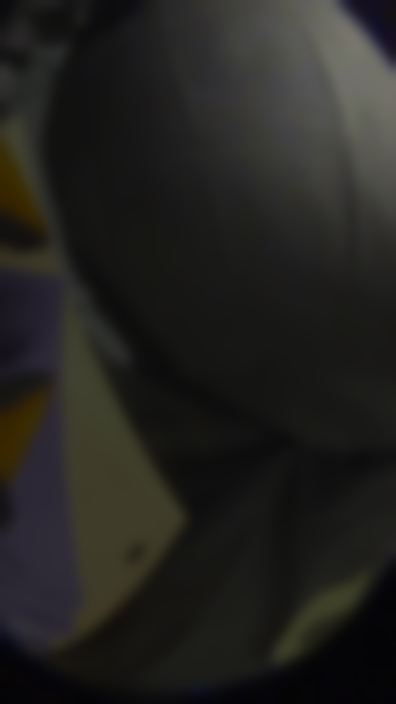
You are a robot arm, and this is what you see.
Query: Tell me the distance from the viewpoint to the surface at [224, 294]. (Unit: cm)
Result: Roughly 66.7 centimetres.
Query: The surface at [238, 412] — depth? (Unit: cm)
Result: Roughly 90.6 centimetres.
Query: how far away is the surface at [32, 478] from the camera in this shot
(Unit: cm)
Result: Roughly 17.0 centimetres.
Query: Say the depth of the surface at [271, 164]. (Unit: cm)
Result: Roughly 41.9 centimetres.
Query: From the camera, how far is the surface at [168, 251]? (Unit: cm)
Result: Roughly 66.4 centimetres.
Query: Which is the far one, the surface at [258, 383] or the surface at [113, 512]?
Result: The surface at [258, 383].
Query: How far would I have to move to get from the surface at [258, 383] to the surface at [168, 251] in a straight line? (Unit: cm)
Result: Roughly 50.4 centimetres.
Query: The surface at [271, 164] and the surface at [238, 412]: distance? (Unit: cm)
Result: Roughly 78.0 centimetres.
